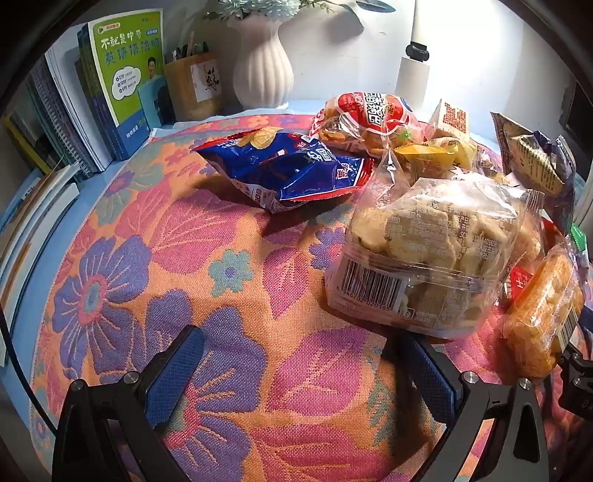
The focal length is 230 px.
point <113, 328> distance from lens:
10 centimetres
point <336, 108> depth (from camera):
18 centimetres
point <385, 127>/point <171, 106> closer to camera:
point <385, 127>
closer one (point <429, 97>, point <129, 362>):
point <129, 362>
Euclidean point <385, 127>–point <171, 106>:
40 centimetres
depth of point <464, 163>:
11 centimetres
